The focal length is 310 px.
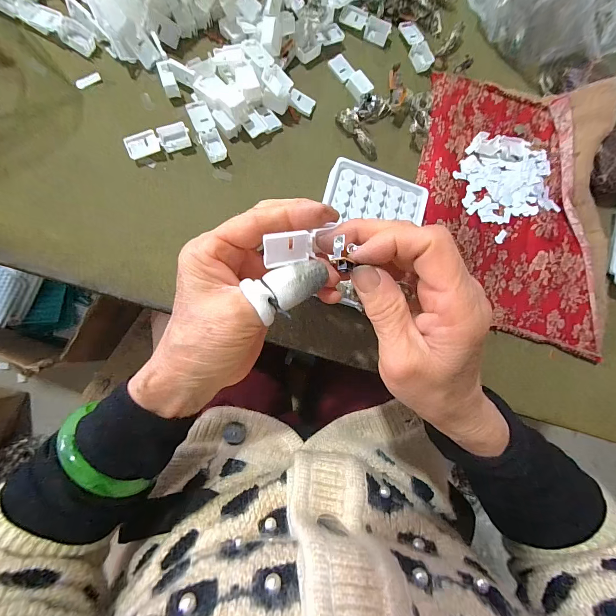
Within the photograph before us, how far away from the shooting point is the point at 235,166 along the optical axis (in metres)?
0.305

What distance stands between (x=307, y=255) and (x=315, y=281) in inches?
0.70

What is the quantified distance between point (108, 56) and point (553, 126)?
0.470 m

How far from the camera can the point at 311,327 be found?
301 mm

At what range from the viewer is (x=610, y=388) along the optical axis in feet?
1.147

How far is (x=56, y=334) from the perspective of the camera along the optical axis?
0.769 m

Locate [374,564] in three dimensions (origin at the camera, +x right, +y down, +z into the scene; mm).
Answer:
(33, 129, 158)

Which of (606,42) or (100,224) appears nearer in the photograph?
(100,224)

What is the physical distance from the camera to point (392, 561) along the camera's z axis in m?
0.162

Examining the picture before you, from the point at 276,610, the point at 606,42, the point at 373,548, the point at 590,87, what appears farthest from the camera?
the point at 606,42

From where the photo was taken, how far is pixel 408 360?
0.159 metres

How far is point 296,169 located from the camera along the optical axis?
0.318m

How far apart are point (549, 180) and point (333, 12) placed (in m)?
0.299

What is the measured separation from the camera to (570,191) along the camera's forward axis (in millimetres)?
341

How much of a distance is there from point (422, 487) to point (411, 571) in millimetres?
161

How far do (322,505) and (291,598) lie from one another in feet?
0.211

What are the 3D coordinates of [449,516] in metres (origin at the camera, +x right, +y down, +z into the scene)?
(0.139, 0.206, 0.310)

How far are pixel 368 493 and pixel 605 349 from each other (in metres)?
0.335

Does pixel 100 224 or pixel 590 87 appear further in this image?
pixel 590 87

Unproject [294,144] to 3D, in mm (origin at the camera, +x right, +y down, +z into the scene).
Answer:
(-14, -166, 320)

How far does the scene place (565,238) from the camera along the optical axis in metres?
0.341

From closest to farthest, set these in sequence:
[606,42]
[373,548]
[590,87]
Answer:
[373,548]
[590,87]
[606,42]

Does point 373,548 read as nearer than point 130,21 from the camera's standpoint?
Yes
